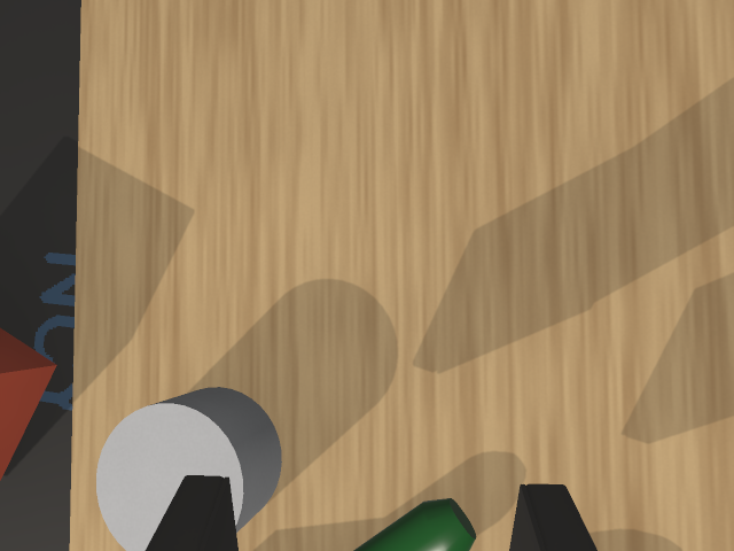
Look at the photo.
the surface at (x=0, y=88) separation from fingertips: 17cm
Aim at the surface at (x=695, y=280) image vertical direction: up
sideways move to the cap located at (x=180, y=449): left: 4cm
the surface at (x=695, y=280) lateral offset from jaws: right: 8cm
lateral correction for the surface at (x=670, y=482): right
